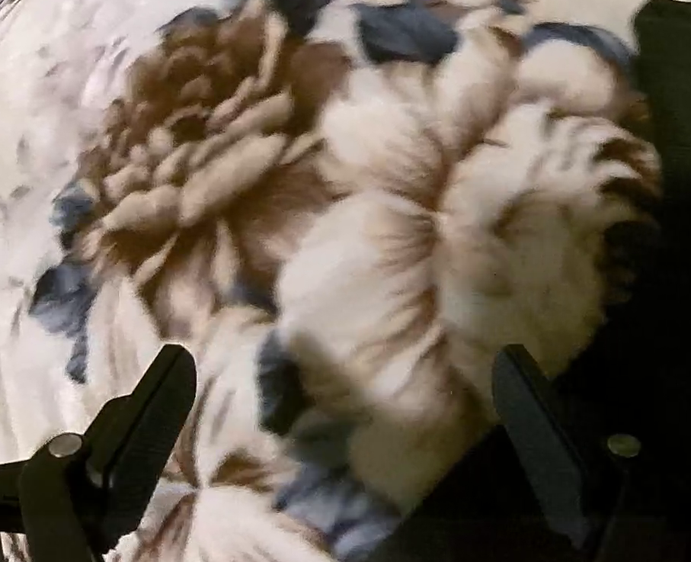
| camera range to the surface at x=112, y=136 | 20.2 centimeters |
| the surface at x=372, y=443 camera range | 15.2 centimeters |
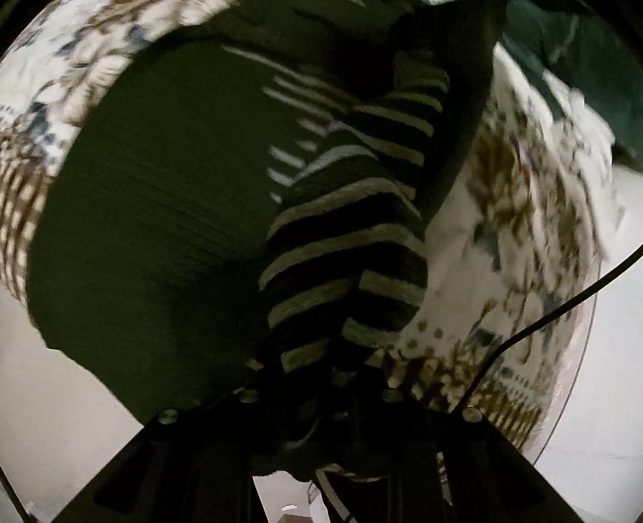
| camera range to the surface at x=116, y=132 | 14.7 centimeters |
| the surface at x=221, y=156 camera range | 17.1 centimeters |
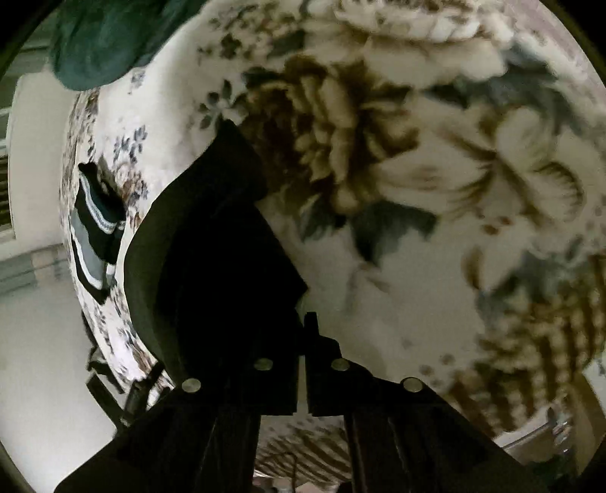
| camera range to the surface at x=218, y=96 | 18.9 centimeters |
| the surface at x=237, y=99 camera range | 17.9 centimeters |
